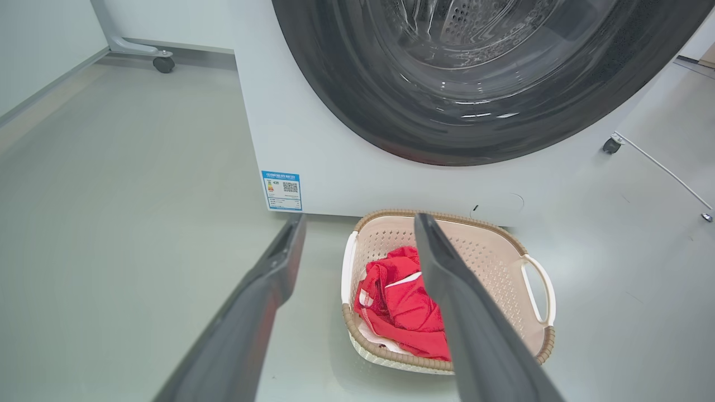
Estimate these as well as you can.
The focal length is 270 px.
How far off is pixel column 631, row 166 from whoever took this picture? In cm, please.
about 102.0cm
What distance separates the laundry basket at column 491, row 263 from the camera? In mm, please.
about 495mm
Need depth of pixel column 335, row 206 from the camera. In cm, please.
about 58.2cm
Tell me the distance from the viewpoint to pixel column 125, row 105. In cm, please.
about 81.8cm
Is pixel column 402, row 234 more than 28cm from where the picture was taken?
yes
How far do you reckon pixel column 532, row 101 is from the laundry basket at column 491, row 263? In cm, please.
about 27.8cm
